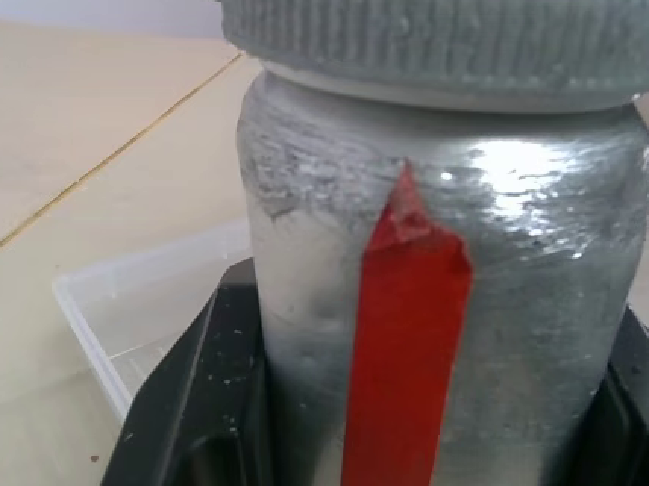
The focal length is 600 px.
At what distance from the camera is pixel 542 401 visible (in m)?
0.061

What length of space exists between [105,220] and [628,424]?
321 mm

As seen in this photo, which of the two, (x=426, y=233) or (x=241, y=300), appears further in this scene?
(x=241, y=300)

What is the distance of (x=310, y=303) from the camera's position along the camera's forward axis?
61mm

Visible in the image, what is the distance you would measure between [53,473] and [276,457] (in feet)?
0.501

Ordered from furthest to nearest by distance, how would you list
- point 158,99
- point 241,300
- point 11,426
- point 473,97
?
1. point 158,99
2. point 11,426
3. point 241,300
4. point 473,97

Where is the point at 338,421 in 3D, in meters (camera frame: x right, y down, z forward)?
(0.002, 0.019, 0.065)

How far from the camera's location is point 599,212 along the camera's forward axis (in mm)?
56

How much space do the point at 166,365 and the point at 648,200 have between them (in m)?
0.056

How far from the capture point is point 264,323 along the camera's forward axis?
0.068 meters

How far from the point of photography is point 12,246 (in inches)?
12.37

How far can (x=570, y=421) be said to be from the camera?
6.5 cm

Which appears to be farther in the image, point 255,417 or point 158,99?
point 158,99

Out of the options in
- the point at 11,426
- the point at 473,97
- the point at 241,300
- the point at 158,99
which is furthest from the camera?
the point at 158,99

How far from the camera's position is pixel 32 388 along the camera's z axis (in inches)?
8.88

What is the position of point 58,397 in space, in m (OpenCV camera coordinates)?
(-0.097, 0.057, 0.221)

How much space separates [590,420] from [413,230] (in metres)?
0.034

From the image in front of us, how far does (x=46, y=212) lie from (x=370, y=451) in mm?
329

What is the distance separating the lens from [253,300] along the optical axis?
0.076 meters

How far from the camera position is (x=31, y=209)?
34.8 centimetres

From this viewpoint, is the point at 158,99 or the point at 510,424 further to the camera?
the point at 158,99

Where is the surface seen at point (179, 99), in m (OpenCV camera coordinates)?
(-0.120, -0.120, 0.498)
